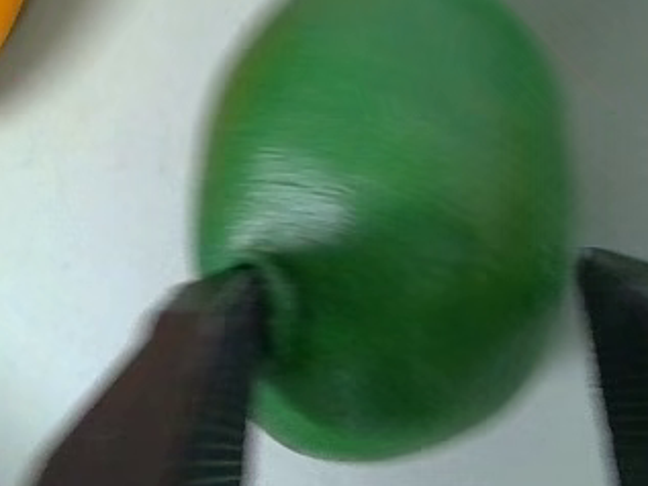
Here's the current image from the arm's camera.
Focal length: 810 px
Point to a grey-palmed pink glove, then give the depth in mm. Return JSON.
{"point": null, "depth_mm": null}
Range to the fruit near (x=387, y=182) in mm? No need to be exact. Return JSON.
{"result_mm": 87}
